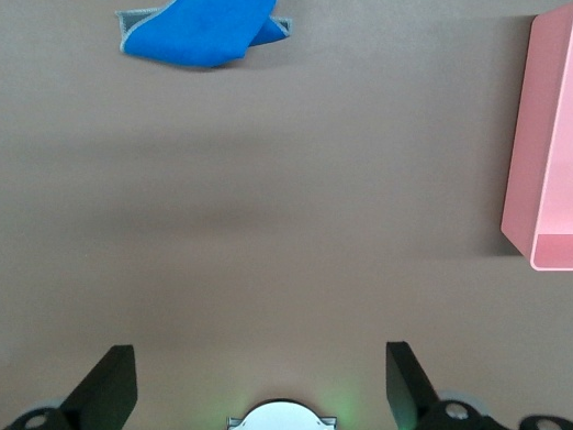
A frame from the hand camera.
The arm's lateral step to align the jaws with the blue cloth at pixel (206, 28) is 8.7 centimeters left.
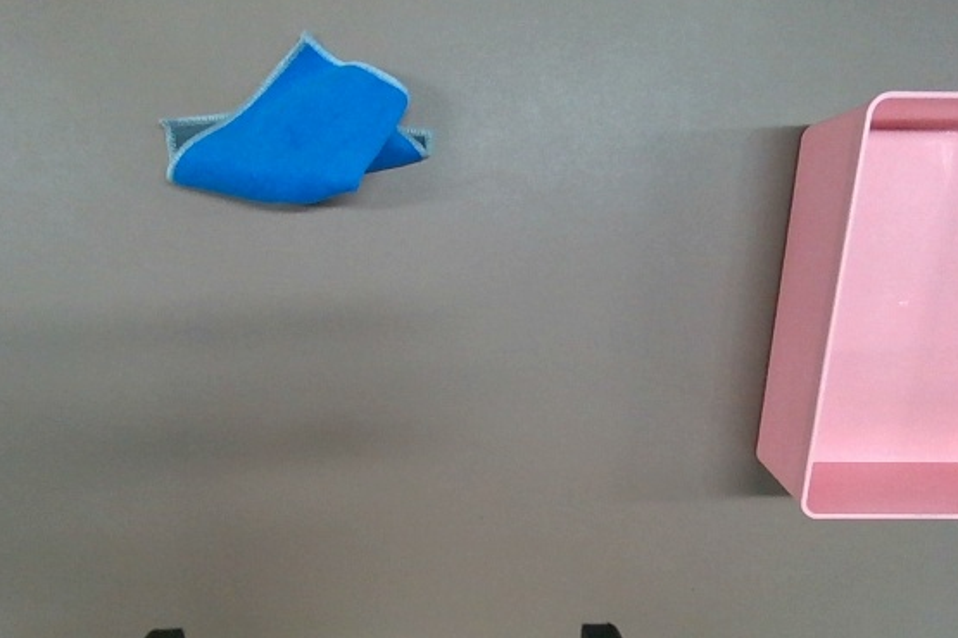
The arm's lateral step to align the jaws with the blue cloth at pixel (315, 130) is 7.7 centimeters left.
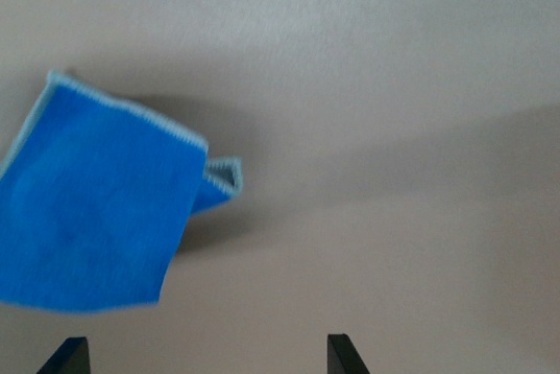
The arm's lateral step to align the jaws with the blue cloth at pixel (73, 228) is 8.3 centimeters left.
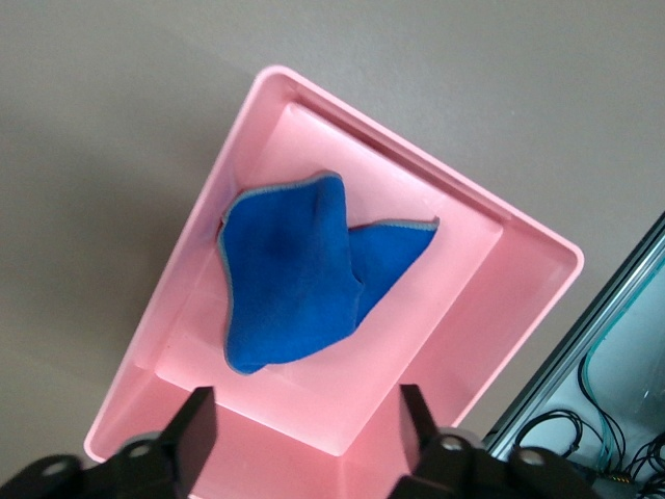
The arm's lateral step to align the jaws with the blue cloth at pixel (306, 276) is 1.1 centimeters left.
